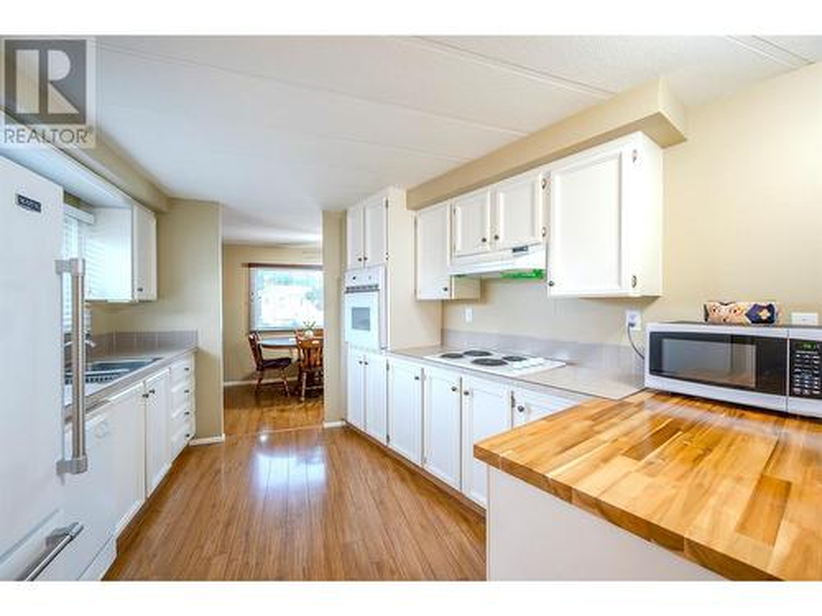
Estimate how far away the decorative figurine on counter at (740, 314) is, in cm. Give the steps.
Opposite edges: (703, 312), (778, 313)
Physical span ≈ 29.2 cm
Span in the image = √((778 - 703)² + (313 - 312)²) = 75 px
Focal length ≈ 340 px
Distance from the camera = focal length × physical span / span in the image = 340 × 29.2 / 75 = 132.4 cm
